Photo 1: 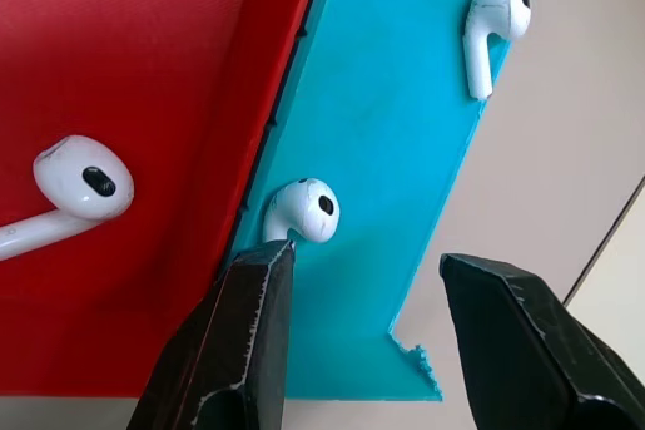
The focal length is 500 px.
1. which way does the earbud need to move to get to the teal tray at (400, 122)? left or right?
Right
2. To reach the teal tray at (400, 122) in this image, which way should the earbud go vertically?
Up
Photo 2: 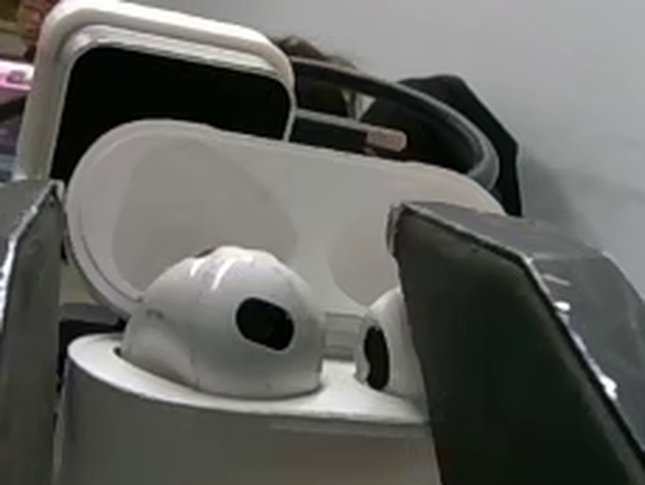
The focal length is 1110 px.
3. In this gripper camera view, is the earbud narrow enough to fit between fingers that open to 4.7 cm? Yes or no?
Yes
